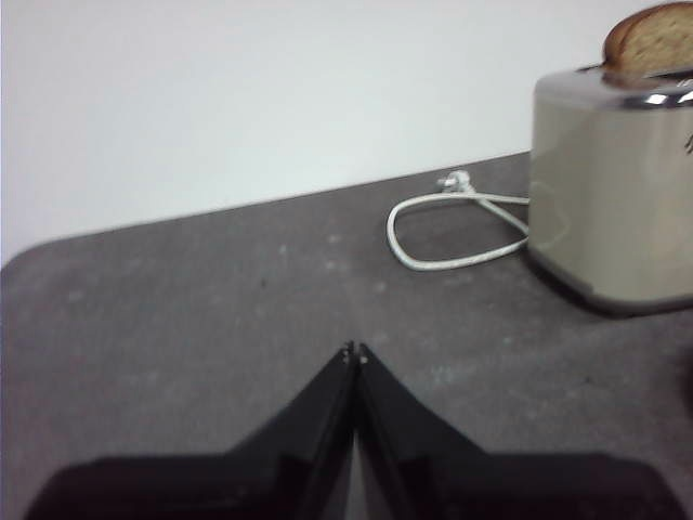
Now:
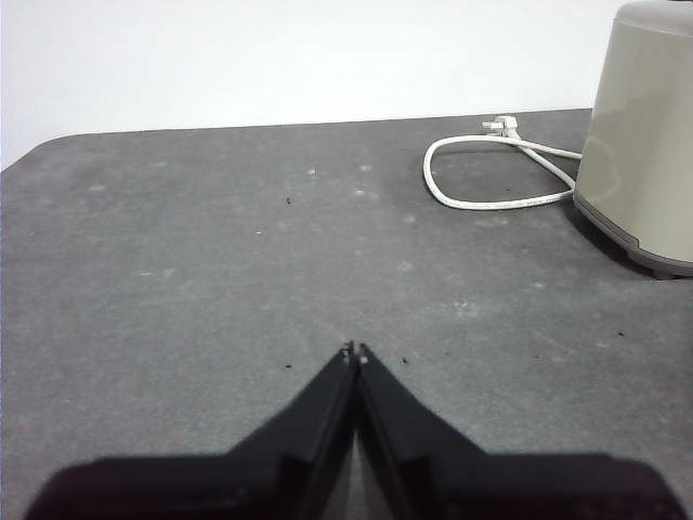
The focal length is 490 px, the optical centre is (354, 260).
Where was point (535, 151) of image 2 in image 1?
[489, 201]
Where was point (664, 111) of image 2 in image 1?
[590, 170]
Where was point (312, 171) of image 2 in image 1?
[283, 249]
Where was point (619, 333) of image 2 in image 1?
[587, 380]
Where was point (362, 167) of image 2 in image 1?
[330, 238]
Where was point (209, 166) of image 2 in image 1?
[183, 257]
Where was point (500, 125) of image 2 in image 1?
[454, 180]
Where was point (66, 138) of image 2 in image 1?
[40, 245]
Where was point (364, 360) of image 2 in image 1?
on the gripper
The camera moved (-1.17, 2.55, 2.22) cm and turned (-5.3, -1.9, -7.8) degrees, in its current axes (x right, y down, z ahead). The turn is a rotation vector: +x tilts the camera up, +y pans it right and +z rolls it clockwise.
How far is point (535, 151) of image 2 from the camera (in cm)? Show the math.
Same point in image 1: (489, 201)
Lens distortion: small
Corrected for the turn = (489, 201) rotated by (5.3, 1.9, 7.8) degrees = (519, 174)
Disparity in y = 174 - 151 = 23 px
Pixels from centre = 174 - 260 = -86 px
Depth = (focal length * move down - pixels from centre * move ahead) / disparity = (490 * 2.55 - (-86) * 2.22) / 23 = (1249.5 - (-190.92)) / 23 = 1440.42 / 23 = 62.6 cm
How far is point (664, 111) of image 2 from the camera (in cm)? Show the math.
Same point in image 1: (590, 170)
Lens distortion: small
Corrected for the turn = (590, 170) rotated by (5.3, 1.9, 7.8) degrees = (629, 156)
Disparity in y = 156 - 111 = 45 px
Pixels from centre = 156 - 260 = -104 px
Depth = (focal length * move down - pixels from centre * move ahead) / disparity = (490 * 2.55 - (-104) * 2.22) / 45 = (1249.5 - (-230.88)) / 45 = 1480.38 / 45 = 32.9 cm
